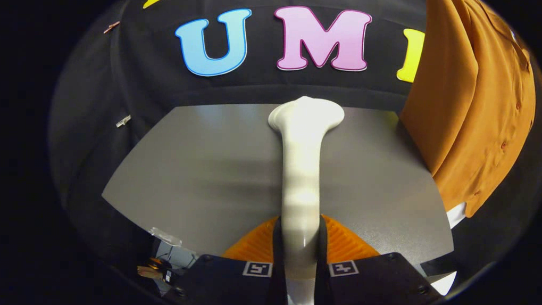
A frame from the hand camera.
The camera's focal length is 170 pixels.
camera to the grey table @ column 197, row 174 longer than camera to the spot at column 165, row 100?
A. No B. Yes
Answer:
A.
I need the actual distance from the spot at column 388, row 79 to the grey table @ column 197, row 174, not the on-screen one.
A. 28 centimetres B. 47 centimetres C. 77 centimetres D. 17 centimetres
Answer:
C.
Which is farther out, the spot at column 366, row 25 or the spot at column 388, row 79?
A. the spot at column 388, row 79 B. the spot at column 366, row 25
Answer:
A.
distance from camera to the spot at column 291, row 33?
A. 48 centimetres B. 76 centimetres
Answer:
A.
What is the distance between the camera and the spot at column 405, row 137?
A. 49 centimetres B. 23 centimetres
Answer:
B.
Estimate depth: the spot at column 304, row 38.
A. 49 centimetres B. 75 centimetres C. 32 centimetres
Answer:
A.
What is the true 3D distance from the spot at column 304, row 38 to the spot at column 182, row 190?
A. 63 centimetres B. 116 centimetres
Answer:
A.
